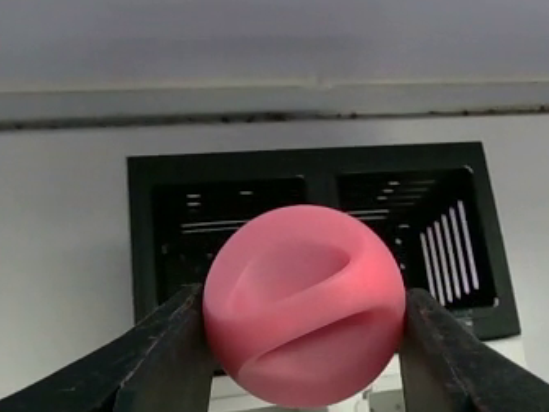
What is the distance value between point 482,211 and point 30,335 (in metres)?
0.283

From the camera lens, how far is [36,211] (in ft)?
1.424

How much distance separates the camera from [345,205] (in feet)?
1.164

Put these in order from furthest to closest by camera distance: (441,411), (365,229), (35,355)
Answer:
(35,355)
(365,229)
(441,411)

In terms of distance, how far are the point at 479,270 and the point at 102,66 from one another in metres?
0.292

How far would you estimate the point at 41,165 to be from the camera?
1.459 ft

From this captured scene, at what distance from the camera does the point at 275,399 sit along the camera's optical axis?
13.3 centimetres

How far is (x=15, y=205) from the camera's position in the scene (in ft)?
1.424

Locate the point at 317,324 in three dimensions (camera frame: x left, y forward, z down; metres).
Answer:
(-0.008, 0.119, 0.022)

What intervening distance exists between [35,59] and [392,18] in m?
0.242

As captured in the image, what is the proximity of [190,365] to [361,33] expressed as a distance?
37.3cm

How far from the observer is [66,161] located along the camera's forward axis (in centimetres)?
44.8

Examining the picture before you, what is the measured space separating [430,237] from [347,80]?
0.177m

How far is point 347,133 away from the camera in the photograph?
0.482m

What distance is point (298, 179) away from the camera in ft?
1.058

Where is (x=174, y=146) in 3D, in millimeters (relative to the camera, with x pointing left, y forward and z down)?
(70, 461, -42)

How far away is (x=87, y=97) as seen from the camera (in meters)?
0.473

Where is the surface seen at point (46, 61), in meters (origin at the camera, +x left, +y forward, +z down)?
(0.152, 0.447, -0.096)

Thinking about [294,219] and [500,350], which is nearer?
[294,219]

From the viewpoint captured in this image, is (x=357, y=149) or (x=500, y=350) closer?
(x=500, y=350)

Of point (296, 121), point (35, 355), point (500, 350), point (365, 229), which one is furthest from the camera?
point (296, 121)

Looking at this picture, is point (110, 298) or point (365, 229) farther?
point (110, 298)

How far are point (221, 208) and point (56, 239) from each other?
140 mm
